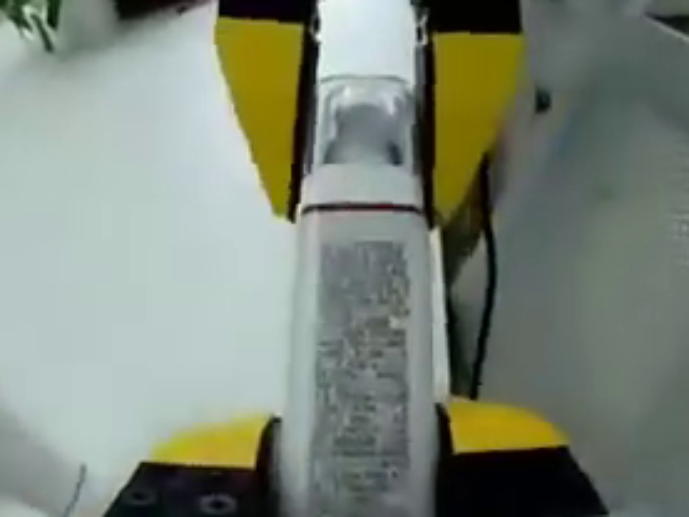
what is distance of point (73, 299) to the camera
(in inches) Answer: 15.2
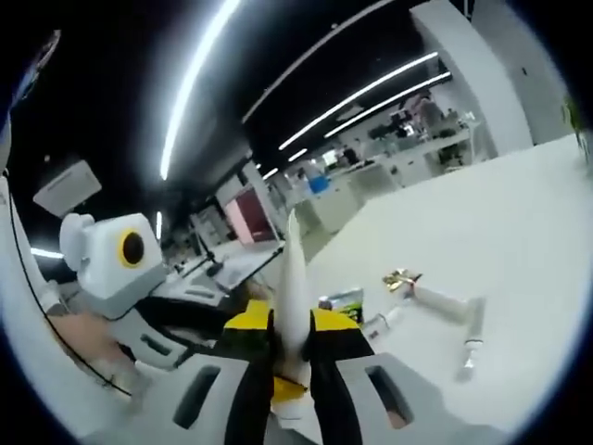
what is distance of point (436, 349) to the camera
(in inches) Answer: 7.3
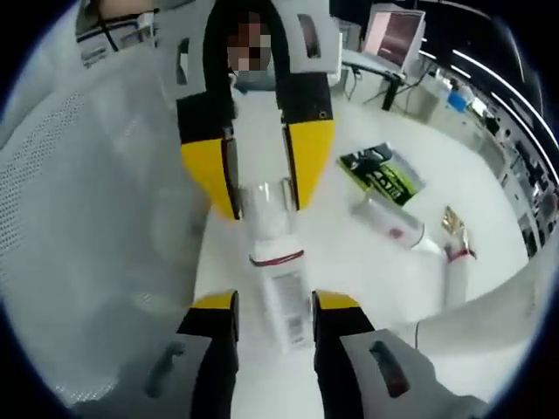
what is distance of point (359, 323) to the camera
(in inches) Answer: 2.6
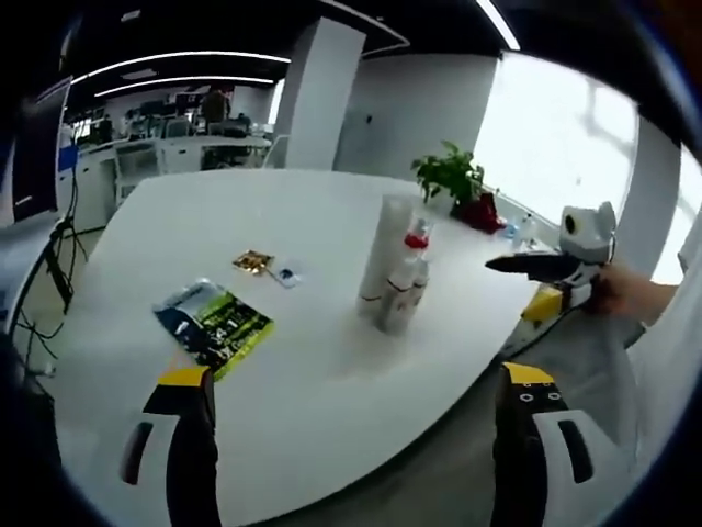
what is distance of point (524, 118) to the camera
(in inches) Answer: 61.8
